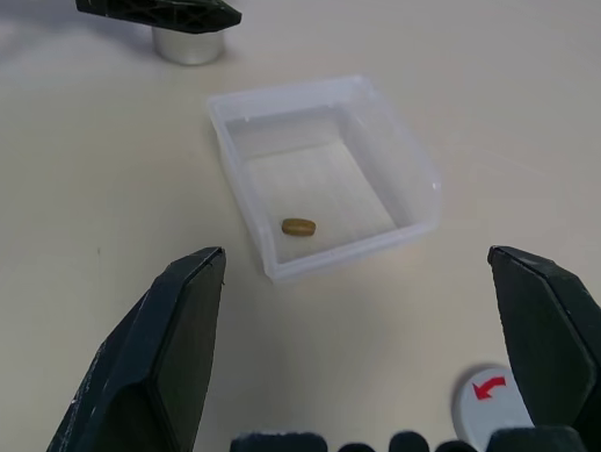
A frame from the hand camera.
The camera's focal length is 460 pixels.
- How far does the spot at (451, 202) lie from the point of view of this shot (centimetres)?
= 29.9
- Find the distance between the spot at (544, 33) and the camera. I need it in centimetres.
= 47.2
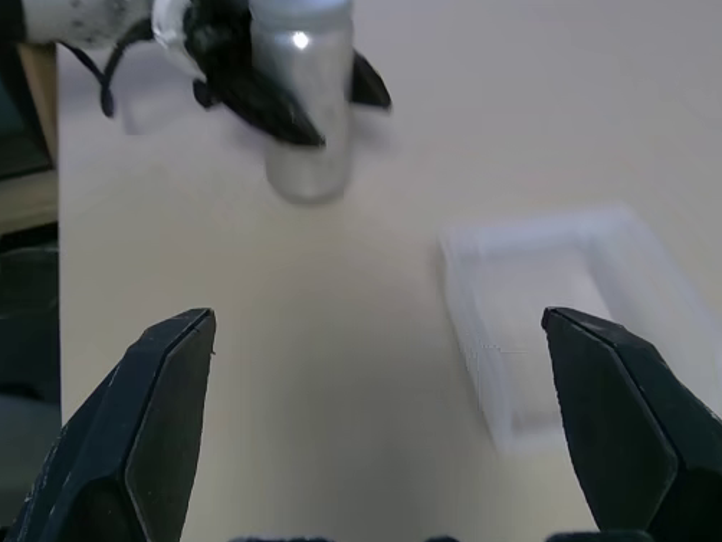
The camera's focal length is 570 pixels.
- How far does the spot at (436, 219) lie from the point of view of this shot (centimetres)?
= 37.0
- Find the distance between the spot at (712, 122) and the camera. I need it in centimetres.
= 45.0
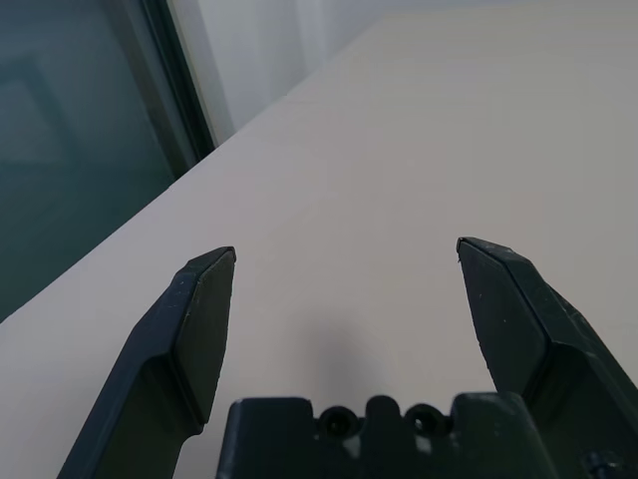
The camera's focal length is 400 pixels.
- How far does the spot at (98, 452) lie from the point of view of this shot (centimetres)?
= 6.1
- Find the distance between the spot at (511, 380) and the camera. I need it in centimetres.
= 8.6
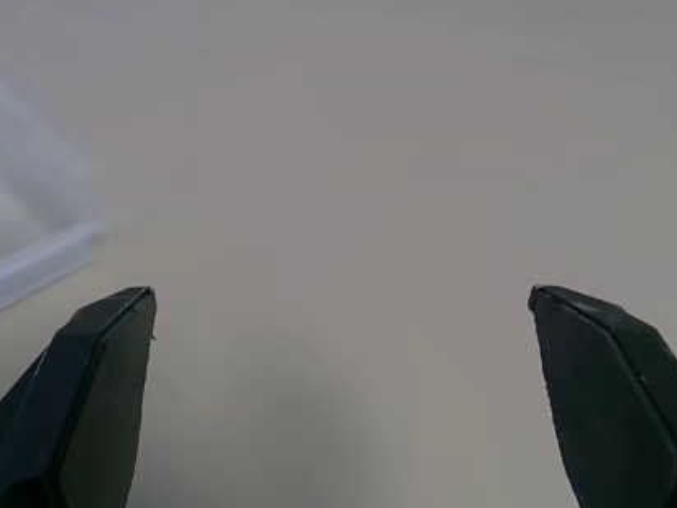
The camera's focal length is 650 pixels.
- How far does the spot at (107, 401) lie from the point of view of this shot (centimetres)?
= 9.1
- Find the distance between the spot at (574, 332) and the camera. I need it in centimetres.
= 11.1
